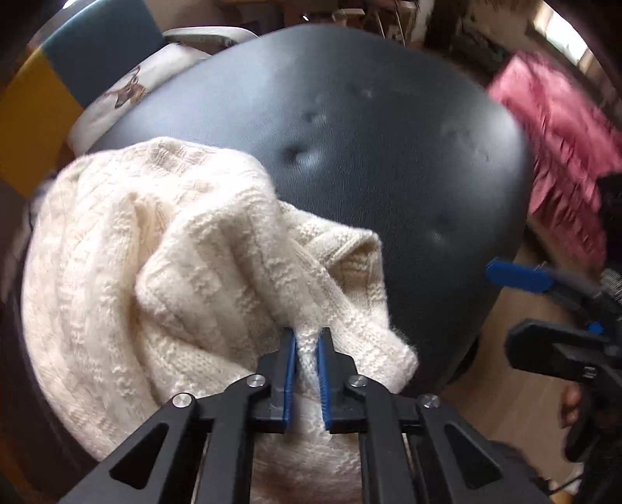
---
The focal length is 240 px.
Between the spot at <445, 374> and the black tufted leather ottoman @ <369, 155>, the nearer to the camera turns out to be the spot at <445, 374>.
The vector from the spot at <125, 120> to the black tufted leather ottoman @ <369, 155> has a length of 0.349 m.
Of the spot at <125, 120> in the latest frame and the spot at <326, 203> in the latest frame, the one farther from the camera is the spot at <125, 120> in the latest frame.
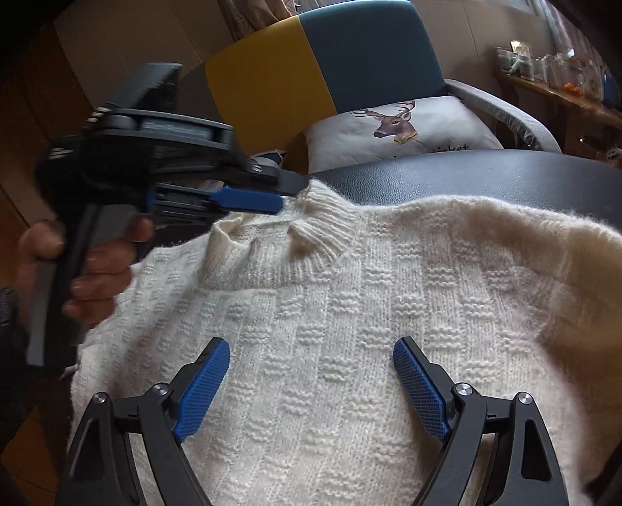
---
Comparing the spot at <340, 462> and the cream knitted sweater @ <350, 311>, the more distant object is the cream knitted sweater @ <350, 311>.
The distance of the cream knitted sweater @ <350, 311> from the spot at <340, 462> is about 0.079 m.
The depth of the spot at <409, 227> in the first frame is 0.173 m.
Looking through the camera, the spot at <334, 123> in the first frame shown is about 0.202 m away.
